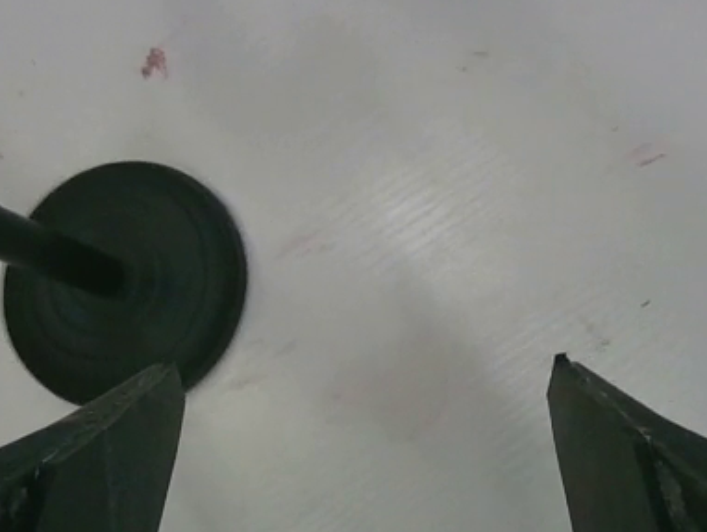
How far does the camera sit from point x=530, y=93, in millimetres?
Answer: About 307 millimetres from the camera.
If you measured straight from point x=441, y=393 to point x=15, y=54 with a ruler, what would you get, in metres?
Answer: approx 0.266 metres
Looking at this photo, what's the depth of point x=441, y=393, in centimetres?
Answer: 28.7 centimetres.
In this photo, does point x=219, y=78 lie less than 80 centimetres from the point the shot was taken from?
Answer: yes
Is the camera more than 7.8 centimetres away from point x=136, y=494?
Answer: yes
